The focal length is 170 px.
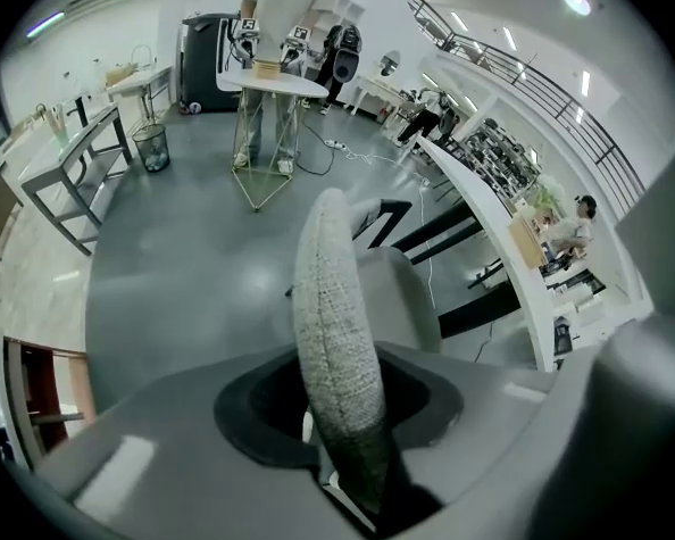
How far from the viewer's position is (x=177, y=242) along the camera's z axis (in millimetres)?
666

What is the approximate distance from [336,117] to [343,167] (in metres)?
1.61

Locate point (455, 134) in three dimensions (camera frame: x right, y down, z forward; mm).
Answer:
(3098, -3496, 3196)

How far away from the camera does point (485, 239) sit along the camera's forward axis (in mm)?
2436

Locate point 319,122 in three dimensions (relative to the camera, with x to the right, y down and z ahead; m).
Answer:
(-0.238, -1.993, 1.850)

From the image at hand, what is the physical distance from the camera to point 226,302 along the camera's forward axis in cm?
67.5

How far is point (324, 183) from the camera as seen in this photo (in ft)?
4.17

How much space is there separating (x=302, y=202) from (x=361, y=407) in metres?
1.17

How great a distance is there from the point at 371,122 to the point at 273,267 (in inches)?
148.45

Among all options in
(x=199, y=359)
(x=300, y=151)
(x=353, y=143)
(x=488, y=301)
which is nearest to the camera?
(x=488, y=301)

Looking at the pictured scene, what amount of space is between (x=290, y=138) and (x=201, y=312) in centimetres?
120.1

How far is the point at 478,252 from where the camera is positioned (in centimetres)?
202.9

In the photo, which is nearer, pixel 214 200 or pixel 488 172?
pixel 214 200

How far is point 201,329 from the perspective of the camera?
1.933ft

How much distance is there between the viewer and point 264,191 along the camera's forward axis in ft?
3.29

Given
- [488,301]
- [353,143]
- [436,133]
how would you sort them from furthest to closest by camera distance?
[436,133] > [353,143] > [488,301]

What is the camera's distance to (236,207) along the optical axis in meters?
0.88

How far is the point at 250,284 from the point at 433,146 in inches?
34.75

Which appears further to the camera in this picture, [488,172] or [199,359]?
[488,172]

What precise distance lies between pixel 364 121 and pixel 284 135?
273.8 centimetres

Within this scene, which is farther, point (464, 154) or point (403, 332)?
point (464, 154)

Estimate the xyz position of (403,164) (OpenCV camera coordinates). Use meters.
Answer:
(1.016, -1.599, 2.240)

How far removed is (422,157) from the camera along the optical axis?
9.643 feet
